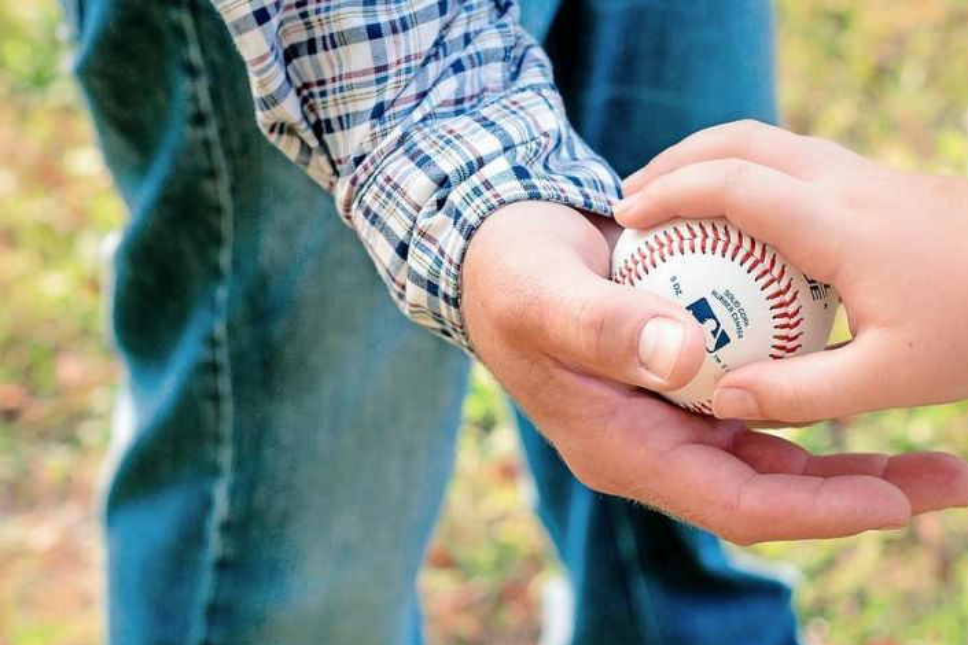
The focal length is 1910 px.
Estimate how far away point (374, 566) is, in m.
0.708
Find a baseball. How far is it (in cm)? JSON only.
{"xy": [727, 295], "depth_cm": 60.3}
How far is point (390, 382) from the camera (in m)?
0.682
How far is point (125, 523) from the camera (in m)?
0.707
